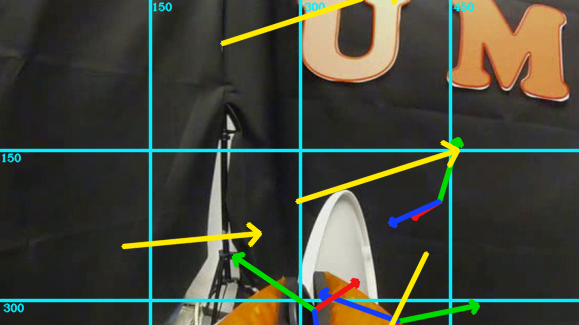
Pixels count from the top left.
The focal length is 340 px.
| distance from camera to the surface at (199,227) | 40.7 in |
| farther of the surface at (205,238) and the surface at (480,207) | the surface at (205,238) |
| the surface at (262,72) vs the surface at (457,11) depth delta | 11.4 in |
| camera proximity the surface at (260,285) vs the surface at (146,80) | the surface at (146,80) |
